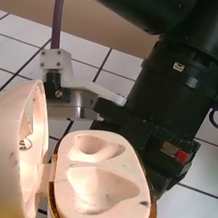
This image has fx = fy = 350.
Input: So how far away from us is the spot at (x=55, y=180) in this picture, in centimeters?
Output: About 7.3 centimeters.
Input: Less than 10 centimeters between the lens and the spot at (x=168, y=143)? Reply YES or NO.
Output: NO
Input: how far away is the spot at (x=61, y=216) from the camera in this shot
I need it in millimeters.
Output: 65 millimeters from the camera.
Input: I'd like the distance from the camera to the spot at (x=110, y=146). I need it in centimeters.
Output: Roughly 8.9 centimeters.
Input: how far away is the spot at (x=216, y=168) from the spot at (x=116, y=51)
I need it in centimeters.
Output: Close to 29.2 centimeters.
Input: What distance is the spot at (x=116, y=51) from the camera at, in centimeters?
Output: Looks like 63.4 centimeters.
